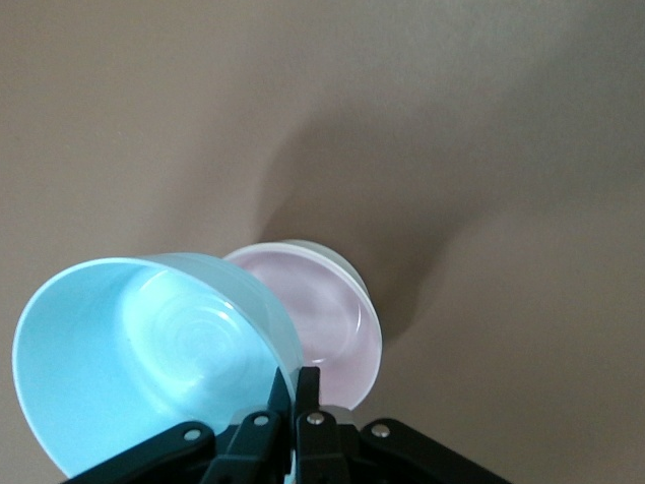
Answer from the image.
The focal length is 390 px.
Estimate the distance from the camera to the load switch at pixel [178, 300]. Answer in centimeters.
Not in the image.
Point to the pink bowl, then give the depth in centimeters.
[322, 315], 25.9 cm
If I'm looking through this camera, how far away is the white bowl in centimeters?
25.4
Point to a blue bowl, then give the depth in centimeters.
[150, 356], 19.9 cm
